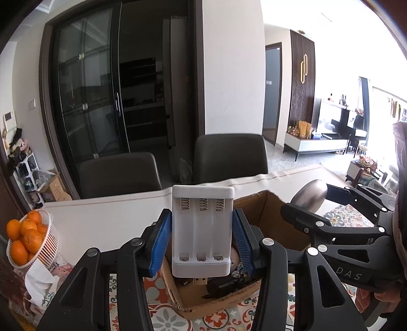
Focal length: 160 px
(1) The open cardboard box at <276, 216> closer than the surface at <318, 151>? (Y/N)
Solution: Y
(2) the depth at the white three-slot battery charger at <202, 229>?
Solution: 0.113 meters
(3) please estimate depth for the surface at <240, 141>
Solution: 0.760 meters
